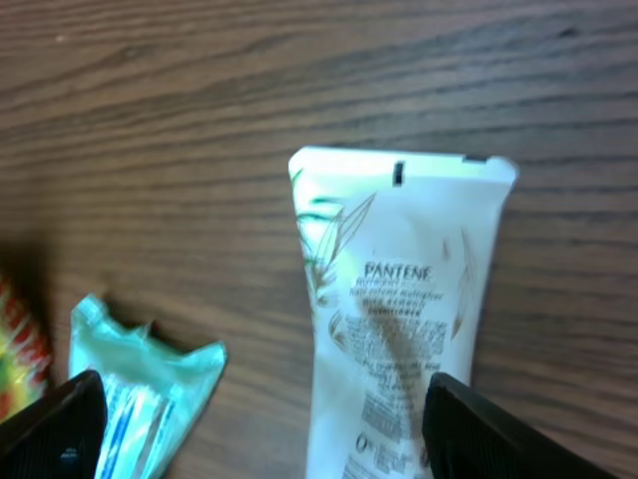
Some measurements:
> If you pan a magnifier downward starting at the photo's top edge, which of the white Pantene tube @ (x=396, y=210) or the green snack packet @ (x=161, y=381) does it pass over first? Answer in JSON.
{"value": "the white Pantene tube"}
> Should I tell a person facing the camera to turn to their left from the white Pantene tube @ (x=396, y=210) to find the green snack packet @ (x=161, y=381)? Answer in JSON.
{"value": "no"}
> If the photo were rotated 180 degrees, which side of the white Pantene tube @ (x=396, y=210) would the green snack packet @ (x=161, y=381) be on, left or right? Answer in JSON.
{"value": "right"}
